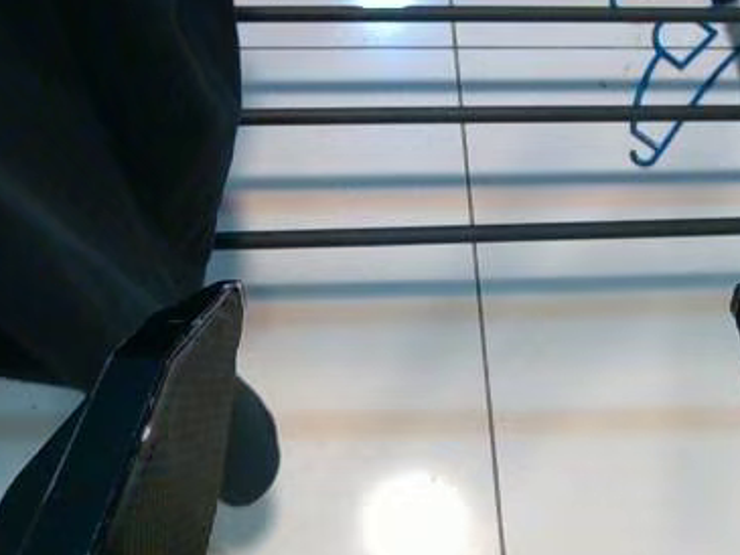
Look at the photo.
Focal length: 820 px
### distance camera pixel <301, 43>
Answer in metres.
about 0.890 m

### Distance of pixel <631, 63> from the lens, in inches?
about 35.0 in

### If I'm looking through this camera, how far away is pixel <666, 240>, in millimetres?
about 807 mm

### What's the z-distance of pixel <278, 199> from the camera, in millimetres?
about 818 mm

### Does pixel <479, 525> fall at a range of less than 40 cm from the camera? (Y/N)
N

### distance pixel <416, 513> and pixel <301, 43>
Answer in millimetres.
about 502 mm

